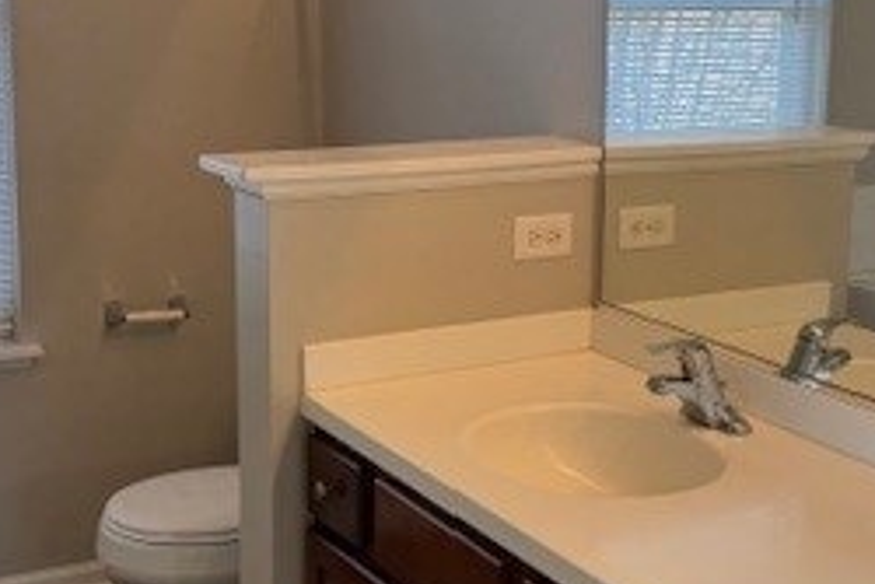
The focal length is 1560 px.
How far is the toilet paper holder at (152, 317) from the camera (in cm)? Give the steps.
Edges: (103, 321), (191, 312)
Physical span ≈ 20.7 cm
Span in pixels = √((191 - 103)² + (321 - 312)²) = 88 px
Depth = focal length × physical span / span in pixels = 1560 × 20.7 / 88 = 367.0 cm
